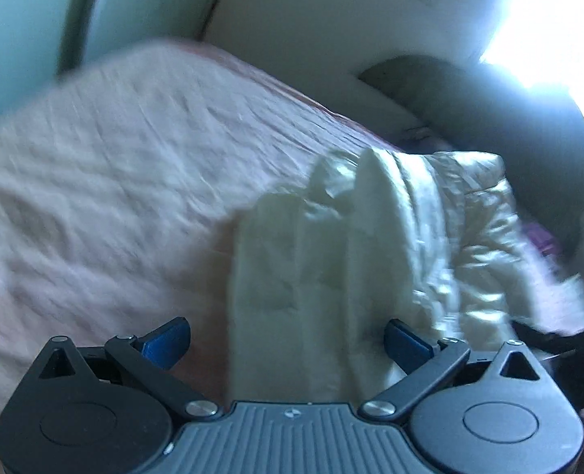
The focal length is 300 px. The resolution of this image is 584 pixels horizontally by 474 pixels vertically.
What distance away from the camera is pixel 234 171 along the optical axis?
0.267 m

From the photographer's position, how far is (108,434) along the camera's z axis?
44mm

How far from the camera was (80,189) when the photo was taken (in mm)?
169

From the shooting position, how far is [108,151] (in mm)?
204

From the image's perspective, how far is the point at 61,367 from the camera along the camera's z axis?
0.069 metres

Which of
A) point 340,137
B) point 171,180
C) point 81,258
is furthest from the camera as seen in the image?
point 340,137

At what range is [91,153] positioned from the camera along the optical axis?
0.635 feet

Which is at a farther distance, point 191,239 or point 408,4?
point 408,4

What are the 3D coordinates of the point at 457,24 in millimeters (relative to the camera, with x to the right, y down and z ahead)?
(744, -974, 957)

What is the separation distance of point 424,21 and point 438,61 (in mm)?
199

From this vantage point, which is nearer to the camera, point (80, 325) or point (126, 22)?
point (80, 325)

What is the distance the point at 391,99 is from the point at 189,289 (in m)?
1.375

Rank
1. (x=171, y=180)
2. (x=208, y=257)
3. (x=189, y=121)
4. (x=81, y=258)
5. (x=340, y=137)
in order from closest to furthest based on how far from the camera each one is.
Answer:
(x=81, y=258) < (x=208, y=257) < (x=171, y=180) < (x=189, y=121) < (x=340, y=137)

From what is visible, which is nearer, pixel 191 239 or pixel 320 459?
pixel 320 459

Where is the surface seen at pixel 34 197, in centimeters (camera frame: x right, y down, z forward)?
(-16.9, -2.9, 14.3)

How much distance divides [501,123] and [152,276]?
163.5 centimetres

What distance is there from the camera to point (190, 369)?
0.452ft

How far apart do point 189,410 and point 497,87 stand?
162.4 cm

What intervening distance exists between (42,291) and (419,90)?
1.469 meters

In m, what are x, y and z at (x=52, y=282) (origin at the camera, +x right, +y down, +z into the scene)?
(-0.130, 0.023, 0.124)

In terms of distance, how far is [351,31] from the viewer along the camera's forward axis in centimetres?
107.5

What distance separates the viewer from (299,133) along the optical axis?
0.397m

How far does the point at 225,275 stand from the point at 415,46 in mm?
1379
